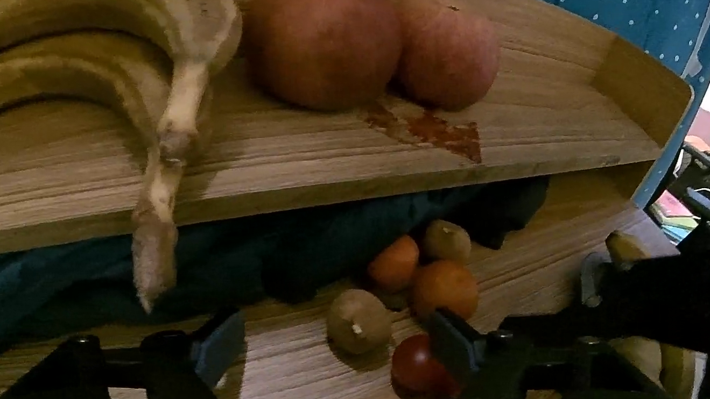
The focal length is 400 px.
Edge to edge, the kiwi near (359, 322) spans 2.7cm.
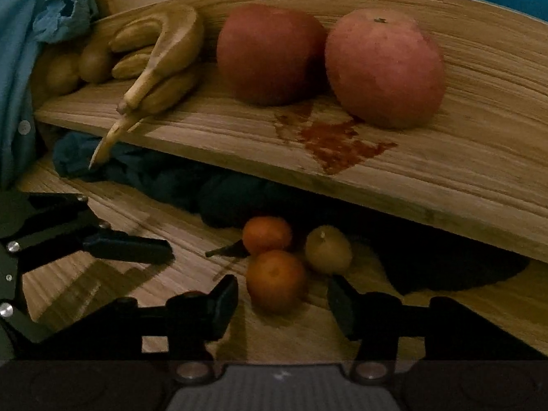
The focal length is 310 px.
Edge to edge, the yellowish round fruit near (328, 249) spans 2.6cm.
